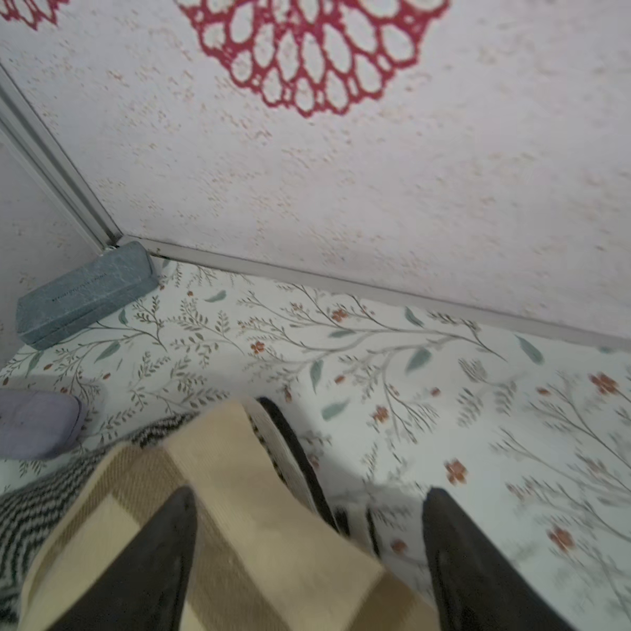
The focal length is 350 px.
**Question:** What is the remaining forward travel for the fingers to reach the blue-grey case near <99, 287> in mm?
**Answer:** Approximately 336 millimeters

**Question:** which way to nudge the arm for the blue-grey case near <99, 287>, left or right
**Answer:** Left

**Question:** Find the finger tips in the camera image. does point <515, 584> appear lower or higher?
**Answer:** Lower

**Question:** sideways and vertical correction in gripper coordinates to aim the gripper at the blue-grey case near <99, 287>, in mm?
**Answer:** Left by 264 millimeters, then down by 83 millimeters

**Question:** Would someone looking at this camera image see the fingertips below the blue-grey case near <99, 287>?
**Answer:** Yes

